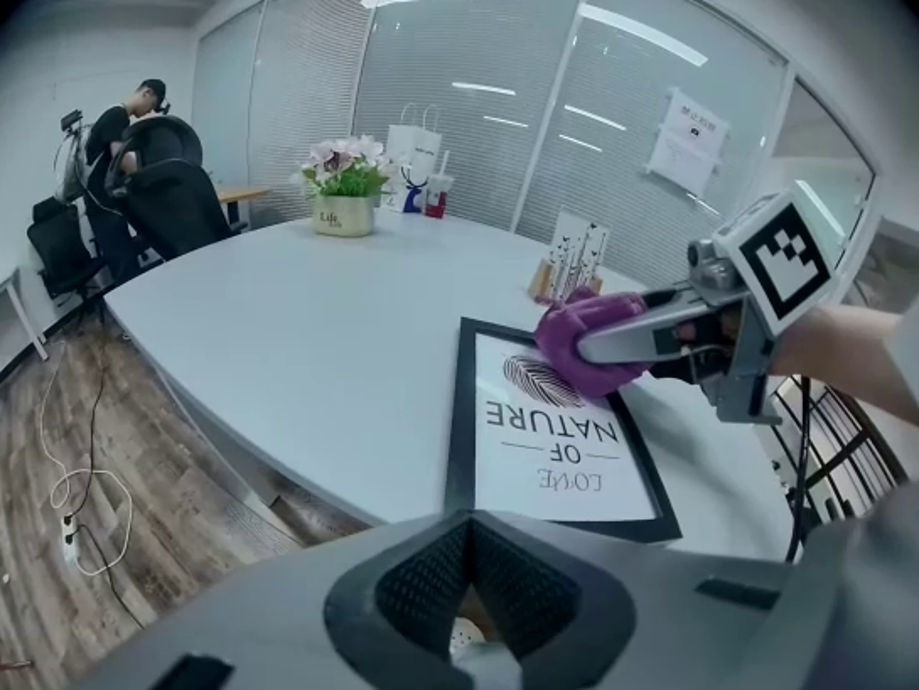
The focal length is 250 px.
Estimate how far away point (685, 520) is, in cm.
13.9
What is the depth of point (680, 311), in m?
0.138
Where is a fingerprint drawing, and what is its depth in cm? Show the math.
Location: (530, 375)
Opposite edges: (508, 360), (579, 407)
Size in pixels = sqrt((579 - 508)**2 + (407 - 360)**2) = 85 px
Actual size ~ 7.4 cm
Distance = focal length * actual size / size in pixels = 250 * 7.4 / 85 = 21.8 cm
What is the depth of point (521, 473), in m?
0.146
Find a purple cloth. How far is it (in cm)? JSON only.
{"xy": [587, 312], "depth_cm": 18.7}
